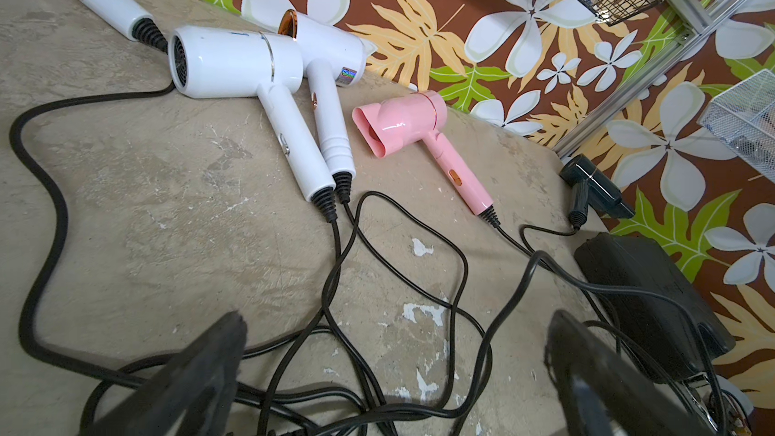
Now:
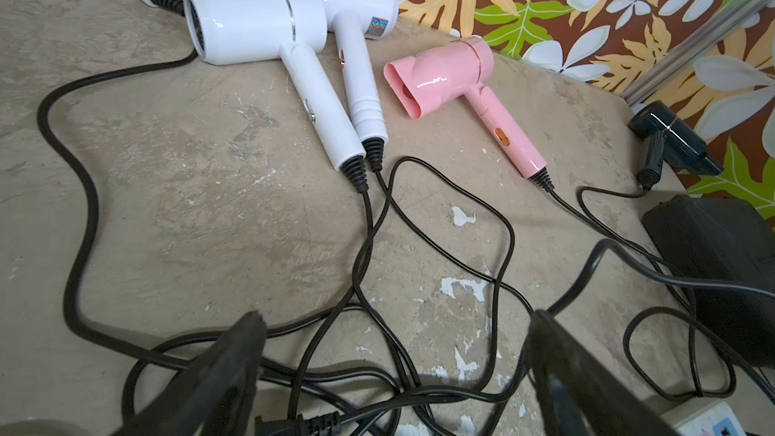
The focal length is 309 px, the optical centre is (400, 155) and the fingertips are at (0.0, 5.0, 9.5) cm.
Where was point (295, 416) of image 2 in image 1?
[265, 433]
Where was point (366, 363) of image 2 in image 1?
[333, 384]
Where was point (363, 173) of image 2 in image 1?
[333, 204]
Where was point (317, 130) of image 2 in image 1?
[290, 162]
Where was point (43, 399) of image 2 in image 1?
out of view
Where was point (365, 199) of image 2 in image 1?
[333, 228]
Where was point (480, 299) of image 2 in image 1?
[439, 324]
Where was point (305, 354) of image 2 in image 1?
[274, 375]
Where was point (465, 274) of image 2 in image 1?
[425, 301]
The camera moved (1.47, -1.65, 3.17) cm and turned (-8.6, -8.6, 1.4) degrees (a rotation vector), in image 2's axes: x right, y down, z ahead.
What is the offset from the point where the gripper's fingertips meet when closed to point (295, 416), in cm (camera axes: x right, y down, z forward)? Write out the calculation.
In image 1: (265, 433)
Lens distortion: small
With the camera's turn undone = (265, 433) rotated by (8.6, 8.6, -1.4) degrees = (334, 351)
Shift in y = 351 - 416 = -65 px
Pixels from centre = 351 - 155 = 196 px
Depth = (focal length * move down - pixels from centre * move ahead) / shift = (309 * (-1.65) - 196 * 3.17) / (-65) = (-509.85 - 621.32) / (-65) = -1131.17 / (-65) = 17.4 cm
Right of the camera ≈ -5.9 cm
Down from the camera ≈ 13.8 cm
Offset = (right, down, depth) - fingertips = (-5.9, 13.8, 17.4) - (0.0, 5.0, 9.5) = (-5.9, 8.8, 7.9) cm
Between the fingers? no
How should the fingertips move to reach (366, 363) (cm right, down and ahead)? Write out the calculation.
In image 1: (333, 384)
Lens distortion: small
With the camera's turn undone = (333, 384) rotated by (8.6, 8.6, -1.4) degrees = (389, 316)
Shift in y = 316 - 363 = -47 px
Pixels from centre = 316 - 155 = 161 px
Depth = (focal length * move down - pixels from centre * move ahead) / shift = (309 * (-1.65) - 161 * 3.17) / (-47) = (-509.85 - 510.37) / (-47) = -1020.22 / (-47) = 21.7 cm
Right of the camera ≈ -2.4 cm
Down from the camera ≈ 13.7 cm
Offset = (right, down, depth) - fingertips = (-2.4, 13.7, 21.7) - (0.0, 5.0, 9.5) = (-2.4, 8.7, 12.2) cm
Between the fingers? no
